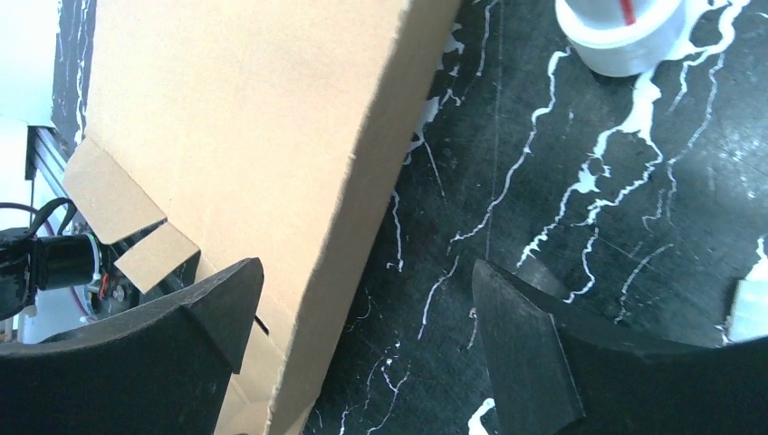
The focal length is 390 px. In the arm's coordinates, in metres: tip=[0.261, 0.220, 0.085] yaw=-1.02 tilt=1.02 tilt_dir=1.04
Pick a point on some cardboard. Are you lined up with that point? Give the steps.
Cardboard: at (257, 97)
Spot straight below the gripper: (450, 253)
Offset right in the picture: about -0.141 m
Offset up in the picture: about 0.103 m
Picture right, in the arm's axes = (cos(yaw), sin(yaw)) = (cos(-1.02), sin(-1.02)) = (0.523, -0.852)
Picture up, in the arm's axes = (-sin(yaw), cos(yaw)) = (0.852, 0.523)
Move = offset right * picture right + offset up * picture up = -0.141 * (0.523, -0.852) + 0.103 * (0.852, 0.523) = (0.014, 0.174) m
New position = tip + move = (0.261, 0.220) + (0.014, 0.174) = (0.275, 0.394) m
Distance to move = sqrt(0.014^2 + 0.174^2) = 0.175 m
Lined up (within 0.02 m)? 0.175 >= 0.02, so no
